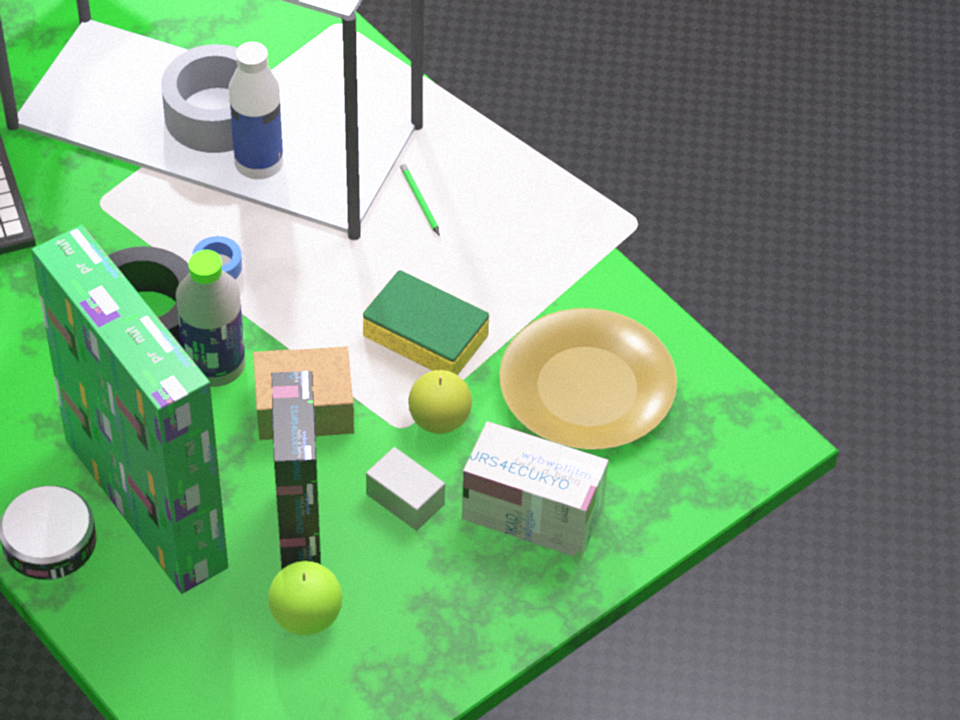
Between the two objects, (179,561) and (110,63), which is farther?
(110,63)

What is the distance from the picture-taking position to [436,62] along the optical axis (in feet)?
11.615

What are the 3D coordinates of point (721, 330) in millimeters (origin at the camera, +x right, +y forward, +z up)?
(311, 3257, 38)

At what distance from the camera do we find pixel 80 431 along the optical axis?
2.300m

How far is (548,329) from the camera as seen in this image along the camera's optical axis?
8.019 ft

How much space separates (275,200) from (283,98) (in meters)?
0.142

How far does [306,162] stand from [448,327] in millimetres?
278

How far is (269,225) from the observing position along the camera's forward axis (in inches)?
99.81

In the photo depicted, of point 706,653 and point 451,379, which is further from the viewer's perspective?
point 706,653

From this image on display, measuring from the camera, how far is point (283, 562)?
2.261 meters

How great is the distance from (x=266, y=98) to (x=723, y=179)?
1083 millimetres

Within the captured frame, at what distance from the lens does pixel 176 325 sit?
2.394 metres

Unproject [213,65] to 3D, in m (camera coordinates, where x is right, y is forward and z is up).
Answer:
(-0.276, 2.613, 0.304)

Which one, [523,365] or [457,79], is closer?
[523,365]

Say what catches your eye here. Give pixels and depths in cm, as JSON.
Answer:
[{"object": "plate", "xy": [588, 378], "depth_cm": 242.1}]

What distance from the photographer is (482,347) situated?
2.446m

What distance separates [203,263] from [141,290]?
0.187 m

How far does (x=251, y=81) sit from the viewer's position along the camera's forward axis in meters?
2.464
